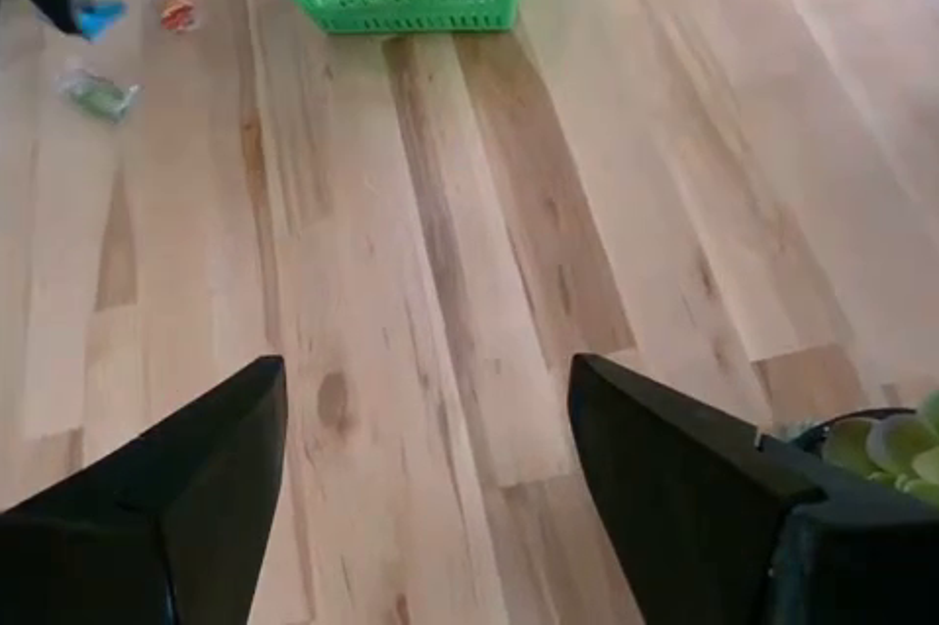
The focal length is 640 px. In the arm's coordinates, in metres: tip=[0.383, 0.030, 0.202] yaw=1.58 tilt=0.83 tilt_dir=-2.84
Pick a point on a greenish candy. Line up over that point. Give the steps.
Greenish candy: pixel (100, 96)
Going straight down, the gripper lands at: (537, 489)
Offset right in the image ≈ -0.278 m
Offset up in the image ≈ 0.275 m
Image right, in the arm's axes = (cos(yaw), sin(yaw)) = (cos(1.58), sin(1.58)) = (-0.009, 1.000)
Image up, in the arm's axes = (-sin(yaw), cos(yaw)) = (-1.000, -0.009)
Move = offset right × image right + offset up × image up = -0.278 × (-0.009, 1.000) + 0.275 × (-1.000, -0.009) = (-0.272, -0.280) m
New position = tip + move = (0.383, 0.030) + (-0.272, -0.280) = (0.111, -0.250) m
Distance to move = √((-0.272)² + (-0.280)²) = 0.390 m
Lined up to begin with (within 0.02 m)? 0.390 ≥ 0.02, so no
